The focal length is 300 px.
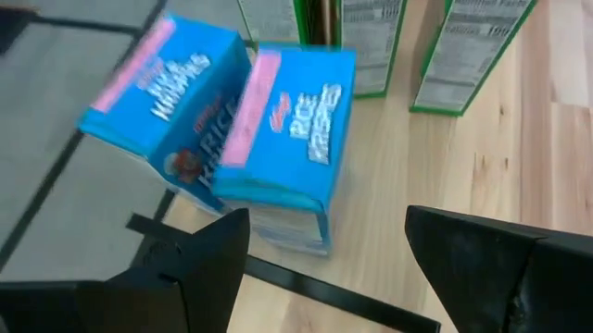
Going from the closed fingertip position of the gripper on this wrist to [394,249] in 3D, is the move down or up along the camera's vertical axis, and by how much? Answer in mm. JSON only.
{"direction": "down", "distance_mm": 37}

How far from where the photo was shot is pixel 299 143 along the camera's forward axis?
0.109 metres

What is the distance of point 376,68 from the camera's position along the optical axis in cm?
22.8

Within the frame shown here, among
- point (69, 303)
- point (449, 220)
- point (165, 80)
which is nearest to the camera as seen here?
point (69, 303)

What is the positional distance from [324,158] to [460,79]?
0.501 ft

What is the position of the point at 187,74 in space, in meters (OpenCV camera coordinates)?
(-0.050, -0.042, 0.133)

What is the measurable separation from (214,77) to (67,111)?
1.845 metres

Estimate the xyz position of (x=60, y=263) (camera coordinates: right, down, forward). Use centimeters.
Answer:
(-94.7, 37.3, 117.6)

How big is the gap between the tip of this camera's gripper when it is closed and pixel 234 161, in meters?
0.040

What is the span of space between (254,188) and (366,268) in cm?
13.1

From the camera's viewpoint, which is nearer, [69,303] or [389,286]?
[69,303]

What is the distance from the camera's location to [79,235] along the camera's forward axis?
4.013ft

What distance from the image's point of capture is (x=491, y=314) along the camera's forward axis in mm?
66

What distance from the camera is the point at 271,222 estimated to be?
0.456ft

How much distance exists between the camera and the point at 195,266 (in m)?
0.065

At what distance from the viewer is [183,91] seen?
131 mm

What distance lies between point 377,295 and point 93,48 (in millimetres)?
2175

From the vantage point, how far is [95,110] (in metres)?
0.133

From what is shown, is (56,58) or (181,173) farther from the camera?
(56,58)

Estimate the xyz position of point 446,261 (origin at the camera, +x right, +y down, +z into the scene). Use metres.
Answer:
(0.040, 0.025, 0.082)

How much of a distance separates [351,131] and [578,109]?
0.352 m

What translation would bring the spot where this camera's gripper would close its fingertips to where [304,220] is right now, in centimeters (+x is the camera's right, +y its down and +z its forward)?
(-0.8, 0.1, 1.1)

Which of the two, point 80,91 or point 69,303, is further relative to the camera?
point 80,91

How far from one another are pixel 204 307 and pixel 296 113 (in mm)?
74

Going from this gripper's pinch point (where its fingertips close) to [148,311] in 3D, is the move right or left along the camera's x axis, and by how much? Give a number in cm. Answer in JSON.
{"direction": "left", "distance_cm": 3.5}

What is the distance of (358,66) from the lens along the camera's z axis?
226mm

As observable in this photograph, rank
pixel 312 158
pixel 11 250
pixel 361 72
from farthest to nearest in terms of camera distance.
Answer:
pixel 11 250
pixel 361 72
pixel 312 158
